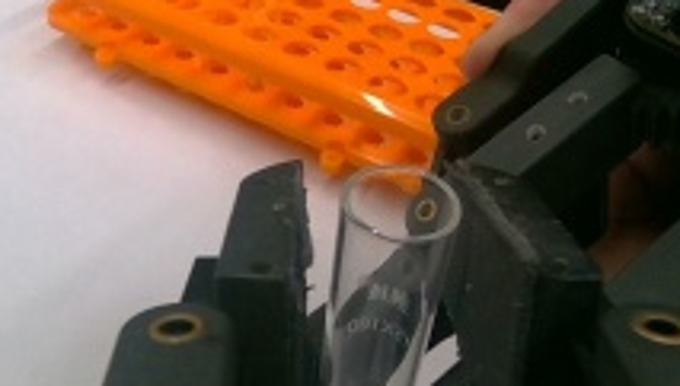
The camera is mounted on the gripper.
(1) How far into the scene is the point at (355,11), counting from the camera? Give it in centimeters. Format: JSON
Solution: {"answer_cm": 35.6}
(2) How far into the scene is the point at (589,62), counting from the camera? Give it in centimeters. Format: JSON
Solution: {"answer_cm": 13.7}
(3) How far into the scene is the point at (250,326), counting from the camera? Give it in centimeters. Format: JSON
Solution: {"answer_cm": 7.7}
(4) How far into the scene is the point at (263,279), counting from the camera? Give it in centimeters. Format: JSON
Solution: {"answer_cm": 7.7}
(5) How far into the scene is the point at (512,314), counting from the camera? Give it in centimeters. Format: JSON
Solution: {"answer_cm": 7.7}
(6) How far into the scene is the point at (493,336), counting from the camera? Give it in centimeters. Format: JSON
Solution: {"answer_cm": 8.2}
